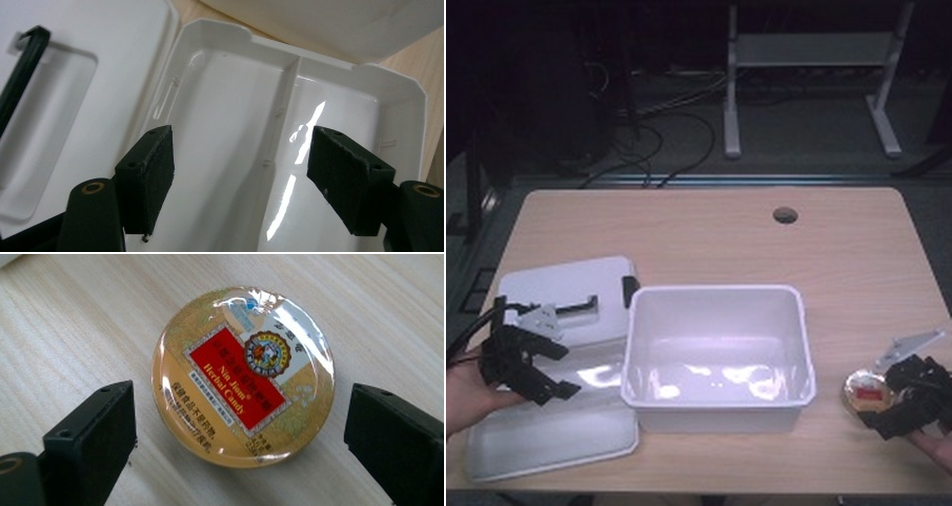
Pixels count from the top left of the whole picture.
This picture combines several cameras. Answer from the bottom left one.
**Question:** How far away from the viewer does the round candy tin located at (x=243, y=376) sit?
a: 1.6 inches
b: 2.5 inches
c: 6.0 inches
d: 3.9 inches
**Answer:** d: 3.9 inches

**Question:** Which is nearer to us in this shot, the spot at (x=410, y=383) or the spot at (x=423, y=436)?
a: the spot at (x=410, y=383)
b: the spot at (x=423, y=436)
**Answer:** b: the spot at (x=423, y=436)

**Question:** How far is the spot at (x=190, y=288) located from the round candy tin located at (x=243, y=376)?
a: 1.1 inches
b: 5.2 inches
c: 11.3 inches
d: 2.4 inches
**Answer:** d: 2.4 inches

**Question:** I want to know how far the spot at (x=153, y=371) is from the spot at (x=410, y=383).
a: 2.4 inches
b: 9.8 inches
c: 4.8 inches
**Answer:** c: 4.8 inches

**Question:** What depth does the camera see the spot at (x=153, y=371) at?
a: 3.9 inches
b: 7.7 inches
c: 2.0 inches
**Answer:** a: 3.9 inches

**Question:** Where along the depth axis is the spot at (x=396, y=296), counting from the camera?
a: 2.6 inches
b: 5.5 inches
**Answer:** b: 5.5 inches

